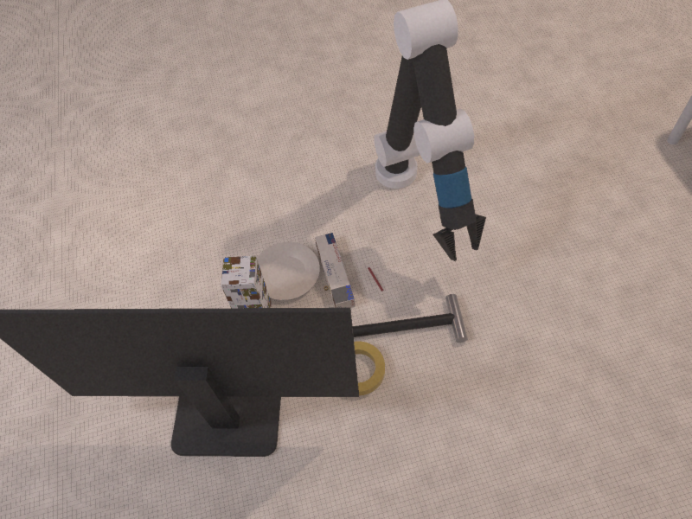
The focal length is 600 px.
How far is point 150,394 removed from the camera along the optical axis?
1162mm

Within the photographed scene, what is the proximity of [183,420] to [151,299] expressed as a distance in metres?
0.324

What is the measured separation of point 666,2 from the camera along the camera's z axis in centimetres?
193.5

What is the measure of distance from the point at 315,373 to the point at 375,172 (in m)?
0.701

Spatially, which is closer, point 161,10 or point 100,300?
point 100,300

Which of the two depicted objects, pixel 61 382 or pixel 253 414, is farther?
pixel 253 414

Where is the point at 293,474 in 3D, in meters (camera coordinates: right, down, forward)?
(-0.104, 0.429, 1.199)

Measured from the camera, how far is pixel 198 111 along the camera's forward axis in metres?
1.777

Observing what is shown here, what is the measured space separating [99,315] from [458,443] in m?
0.736

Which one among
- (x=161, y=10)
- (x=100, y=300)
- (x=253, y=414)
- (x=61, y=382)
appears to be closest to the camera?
(x=61, y=382)

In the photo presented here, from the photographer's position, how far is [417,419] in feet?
4.085

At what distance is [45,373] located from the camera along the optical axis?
107.8 cm

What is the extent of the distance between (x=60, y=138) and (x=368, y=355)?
112.6 cm

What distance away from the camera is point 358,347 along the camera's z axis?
131.4cm

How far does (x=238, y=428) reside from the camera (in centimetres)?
124.4

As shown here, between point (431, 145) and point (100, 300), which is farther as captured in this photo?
point (100, 300)

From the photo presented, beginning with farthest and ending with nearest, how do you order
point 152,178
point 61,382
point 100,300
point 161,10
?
point 161,10, point 152,178, point 100,300, point 61,382

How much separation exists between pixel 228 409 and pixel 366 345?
32.6 cm

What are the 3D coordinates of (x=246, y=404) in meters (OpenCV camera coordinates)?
(-0.212, 0.307, 1.272)

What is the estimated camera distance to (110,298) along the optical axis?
144.3 cm

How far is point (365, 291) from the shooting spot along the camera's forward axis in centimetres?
141.6

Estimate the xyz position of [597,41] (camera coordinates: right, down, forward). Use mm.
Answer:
(774, -670, 1849)

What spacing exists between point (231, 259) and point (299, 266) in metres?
0.249
